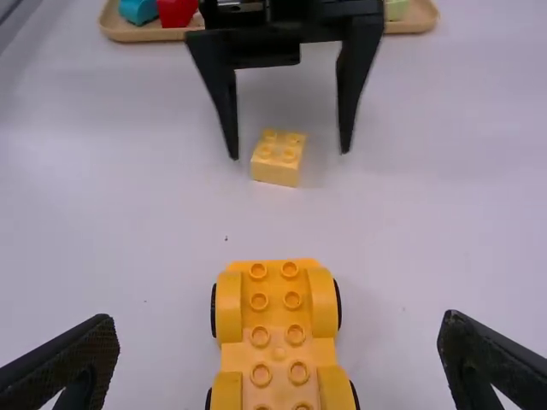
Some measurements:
**Question:** Please report the distance between the fingertips and the studded yellow plastic block @ 278,153. (Unit: cm) A rough figure will do.
**Answer:** 15

